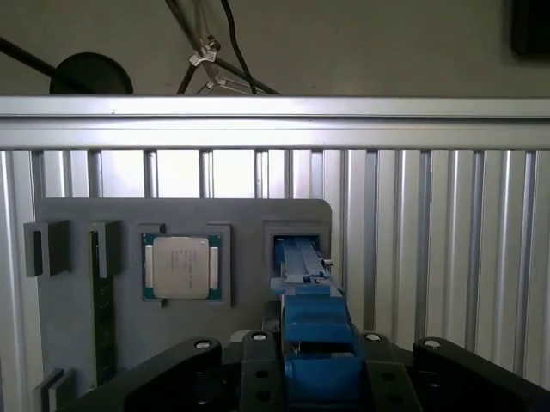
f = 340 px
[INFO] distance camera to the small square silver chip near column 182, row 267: 229 mm.
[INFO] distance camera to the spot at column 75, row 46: 1003 mm.
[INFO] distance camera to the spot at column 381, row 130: 252 mm.
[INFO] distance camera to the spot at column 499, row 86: 1039 mm.
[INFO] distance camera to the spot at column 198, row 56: 675 mm.
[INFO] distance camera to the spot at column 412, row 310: 257 mm.
